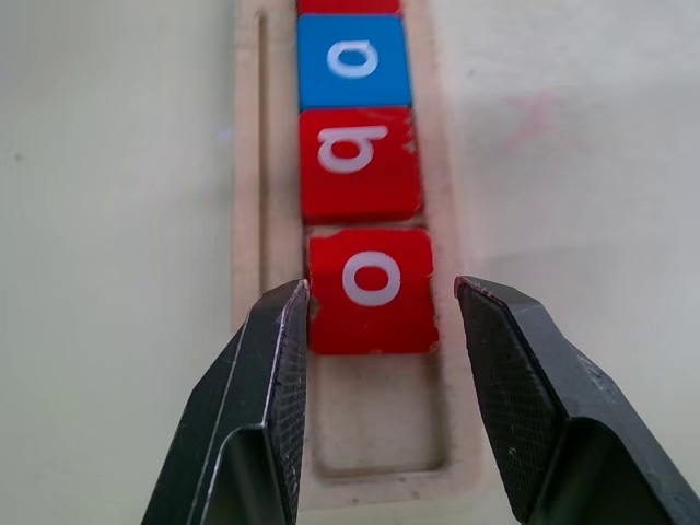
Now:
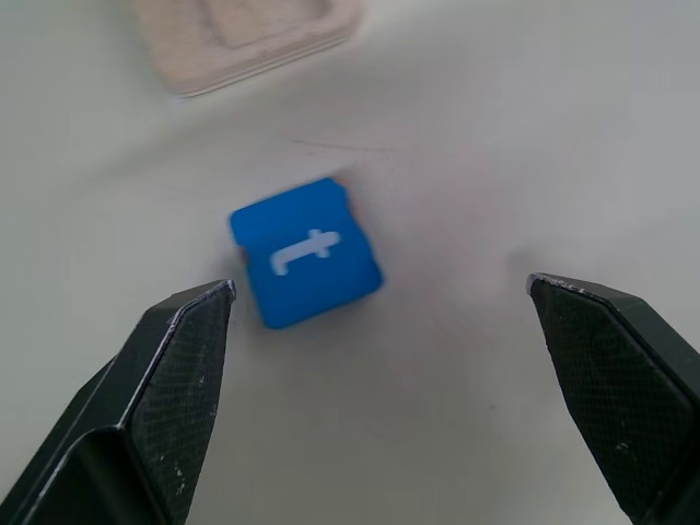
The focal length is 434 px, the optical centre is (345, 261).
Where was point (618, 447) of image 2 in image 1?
on the gripper
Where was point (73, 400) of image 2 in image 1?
on the gripper
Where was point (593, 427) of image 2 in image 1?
on the gripper
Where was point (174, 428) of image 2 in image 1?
on the gripper
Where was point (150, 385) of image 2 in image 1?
on the gripper
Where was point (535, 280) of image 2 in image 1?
on the gripper
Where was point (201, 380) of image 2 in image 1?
on the gripper
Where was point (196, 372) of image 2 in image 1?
on the gripper
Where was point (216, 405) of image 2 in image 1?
on the gripper
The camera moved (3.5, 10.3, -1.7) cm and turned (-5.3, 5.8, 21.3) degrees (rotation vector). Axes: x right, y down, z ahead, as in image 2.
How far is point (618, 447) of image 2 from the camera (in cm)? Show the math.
Same point in image 1: it moves with the camera, so can't triangulate
Depth ≈ 6.9 cm
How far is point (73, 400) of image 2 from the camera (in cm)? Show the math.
Same point in image 1: it moves with the camera, so can't triangulate
Depth ≈ 5.9 cm
